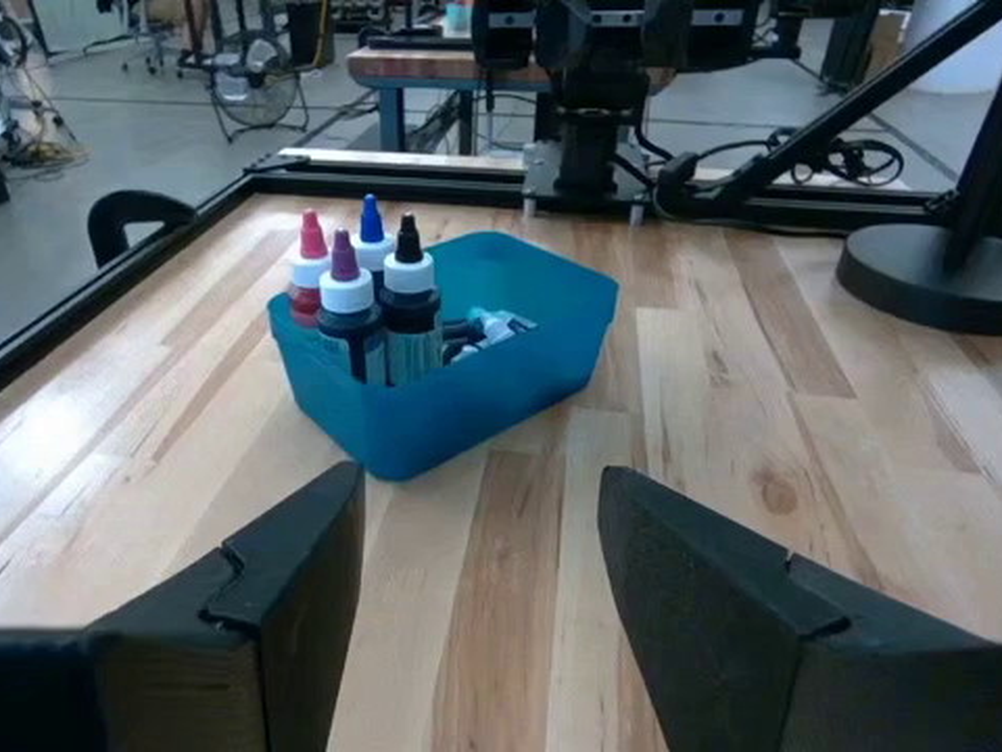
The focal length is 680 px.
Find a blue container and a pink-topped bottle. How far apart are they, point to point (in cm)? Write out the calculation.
Blue container: pixel (401, 427), depth ≈ 33.6 cm
Pink-topped bottle: pixel (309, 262), depth ≈ 36.8 cm
Difference in the image plane ≈ 10.1 cm
Depth difference = 36.8 − 33.6 = 3.2 cm
Total distance = √(difference in the image plane² + depth difference²) = √(10.1² + 3.2²) = 10.6 cm
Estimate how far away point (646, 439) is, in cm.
38.9
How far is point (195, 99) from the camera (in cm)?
454.9
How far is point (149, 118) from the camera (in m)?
4.201
